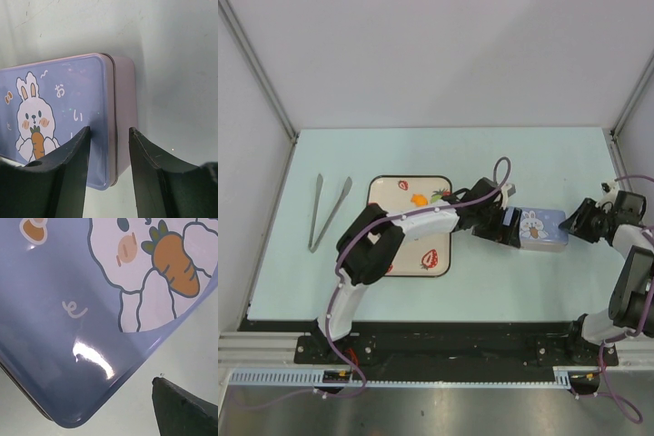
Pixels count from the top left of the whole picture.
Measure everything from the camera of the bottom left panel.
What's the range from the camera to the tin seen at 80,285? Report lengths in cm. 11.6 cm
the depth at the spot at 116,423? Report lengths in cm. 22.0 cm
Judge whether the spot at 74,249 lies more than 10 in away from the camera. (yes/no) No
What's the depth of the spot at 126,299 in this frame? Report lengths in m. 0.128 m
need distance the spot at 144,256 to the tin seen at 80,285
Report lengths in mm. 35 mm
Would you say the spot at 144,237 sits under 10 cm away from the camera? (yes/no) No
